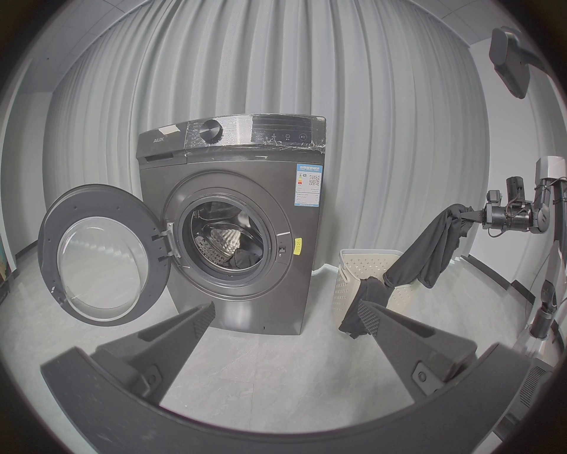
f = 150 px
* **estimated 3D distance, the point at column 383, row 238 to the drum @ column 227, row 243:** 109 cm.
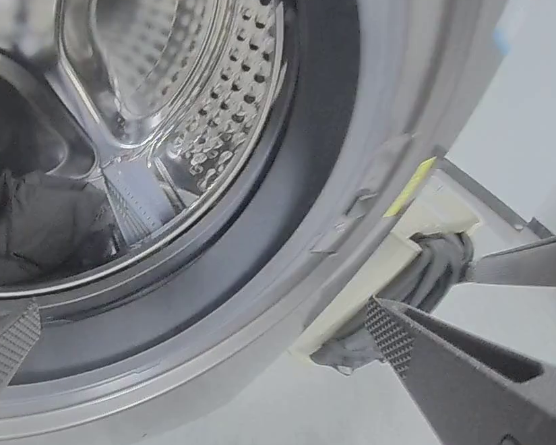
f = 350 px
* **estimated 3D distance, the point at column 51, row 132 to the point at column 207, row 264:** 28 cm.
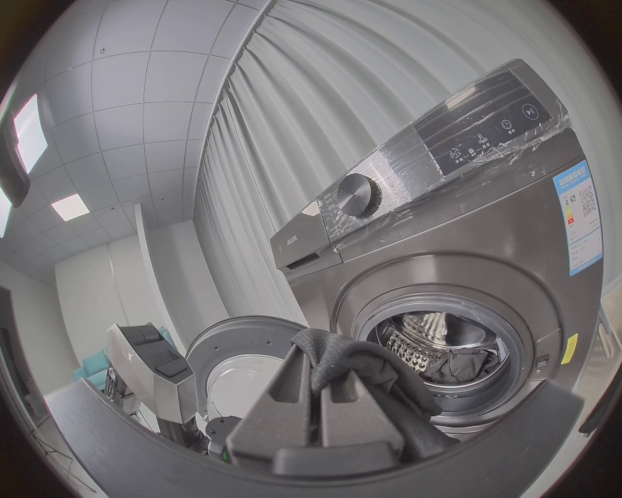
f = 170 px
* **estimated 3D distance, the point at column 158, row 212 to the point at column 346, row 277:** 420 cm.
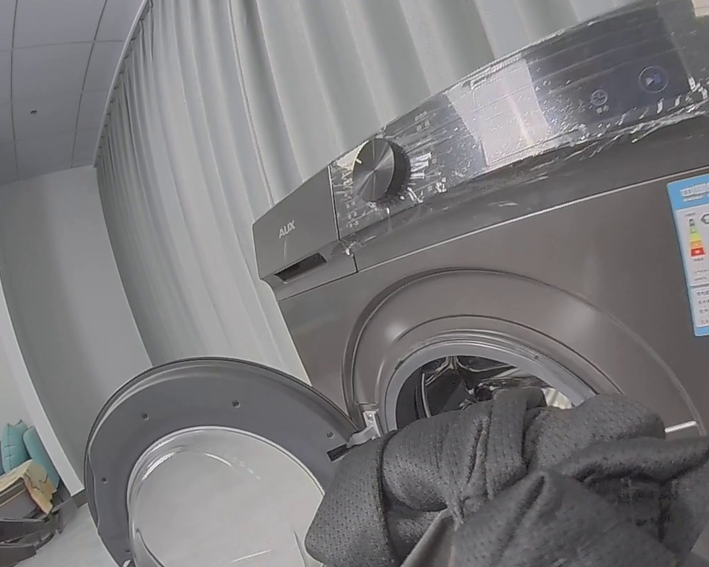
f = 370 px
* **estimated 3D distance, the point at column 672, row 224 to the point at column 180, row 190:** 222 cm.
